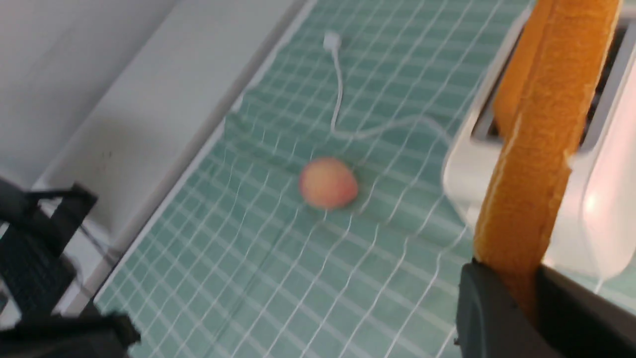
**Depth estimate for point (241, 297), please. Report lengths in m. Return JSON.**
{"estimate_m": 0.668}

**Checking: how far is point (592, 241) from my camera right now, in m? Return JSON.**
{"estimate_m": 0.329}

**camera distance: point (137, 225) less than point (138, 288)? Return JSON.**
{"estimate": false}

**Does point (548, 194) sit beyond the 0.2m mark from the camera? Return JSON.**
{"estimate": false}

**does point (141, 116) exceed 0.6m in distance from the camera
Return JSON.**
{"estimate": true}

**From this vantage point, how far off is point (58, 153), in m? Return JSON.**
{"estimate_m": 1.445}

